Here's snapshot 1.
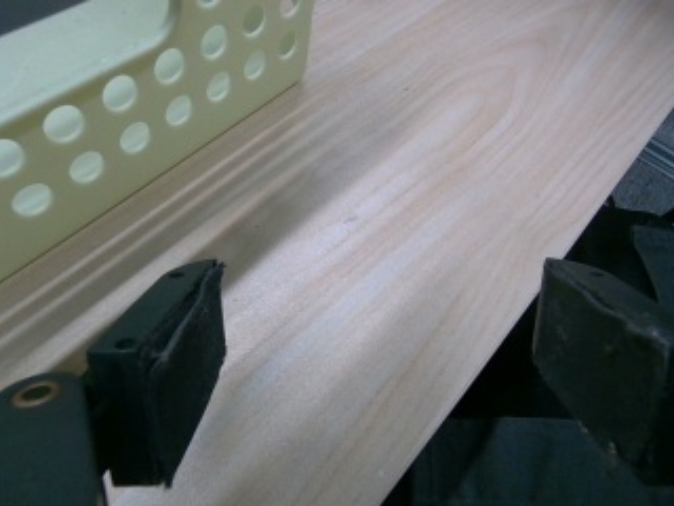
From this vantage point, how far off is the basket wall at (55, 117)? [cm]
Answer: 10.3 cm.
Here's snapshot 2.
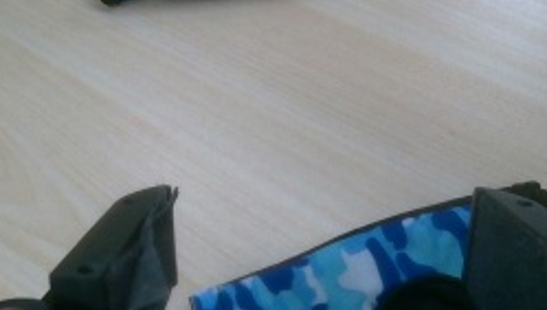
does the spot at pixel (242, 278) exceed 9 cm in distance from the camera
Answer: Yes.
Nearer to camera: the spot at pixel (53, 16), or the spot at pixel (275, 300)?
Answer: The spot at pixel (275, 300).
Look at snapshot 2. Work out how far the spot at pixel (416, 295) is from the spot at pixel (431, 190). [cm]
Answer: 4.0 cm.
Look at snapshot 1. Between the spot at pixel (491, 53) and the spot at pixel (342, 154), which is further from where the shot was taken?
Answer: The spot at pixel (491, 53).
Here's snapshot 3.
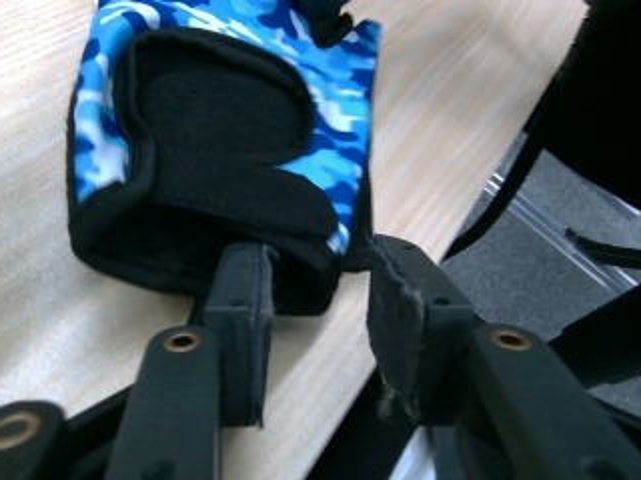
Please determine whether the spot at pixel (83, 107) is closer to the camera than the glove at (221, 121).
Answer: Yes.
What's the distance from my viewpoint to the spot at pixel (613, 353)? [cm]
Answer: 36.0 cm.
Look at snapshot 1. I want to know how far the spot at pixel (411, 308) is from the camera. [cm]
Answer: 13.4 cm.
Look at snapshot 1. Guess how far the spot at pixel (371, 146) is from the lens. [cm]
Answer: 16.4 cm.
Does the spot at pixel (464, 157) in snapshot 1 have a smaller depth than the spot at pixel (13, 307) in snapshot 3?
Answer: No.
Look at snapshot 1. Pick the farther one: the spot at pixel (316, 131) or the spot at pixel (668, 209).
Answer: The spot at pixel (668, 209).
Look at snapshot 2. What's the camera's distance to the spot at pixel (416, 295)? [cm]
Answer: 12.2 cm.
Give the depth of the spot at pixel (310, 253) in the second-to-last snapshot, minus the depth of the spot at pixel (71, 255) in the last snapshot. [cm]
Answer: 2.2 cm.
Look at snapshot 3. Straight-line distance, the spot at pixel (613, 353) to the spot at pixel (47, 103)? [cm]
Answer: 41.2 cm.
